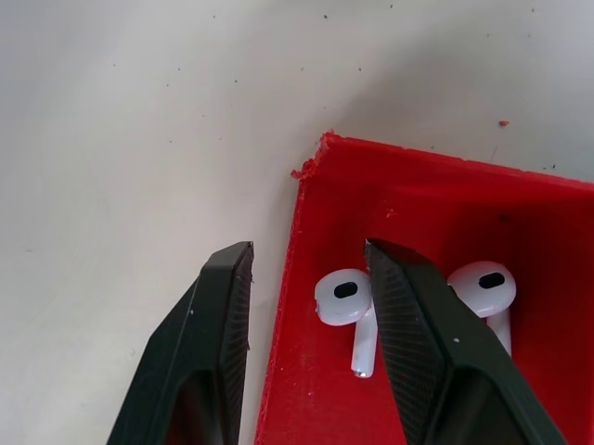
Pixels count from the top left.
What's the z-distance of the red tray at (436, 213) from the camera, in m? I'd say 0.114 meters.
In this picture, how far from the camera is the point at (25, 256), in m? The depth is 0.120 meters.
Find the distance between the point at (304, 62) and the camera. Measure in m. 0.123 meters or so.
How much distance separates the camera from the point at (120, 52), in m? Around 0.124 meters.
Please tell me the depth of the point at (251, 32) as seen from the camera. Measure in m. Roughly 0.124 meters.
